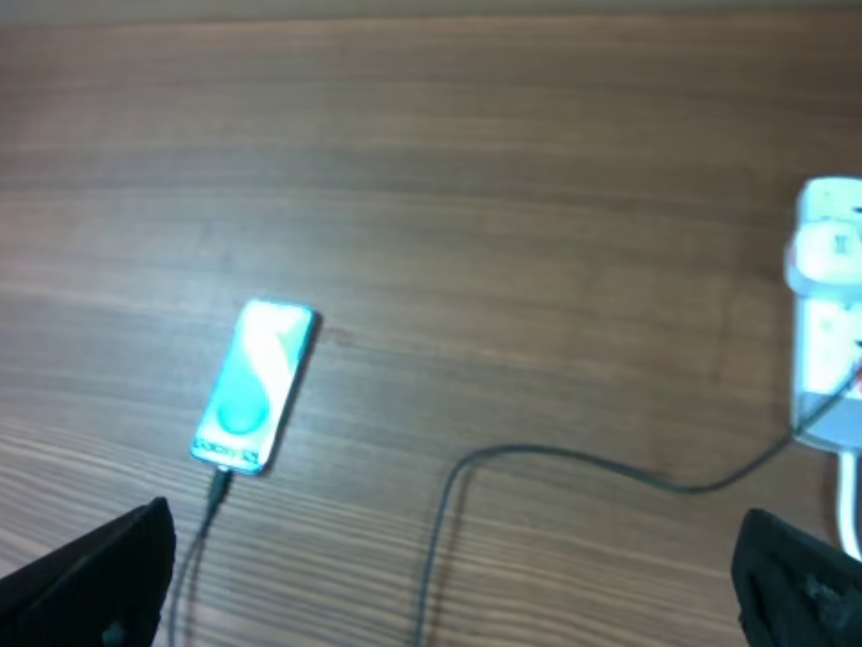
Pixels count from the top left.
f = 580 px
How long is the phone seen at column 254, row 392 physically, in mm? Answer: 144 mm
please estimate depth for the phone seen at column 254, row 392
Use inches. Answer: 19.1 in
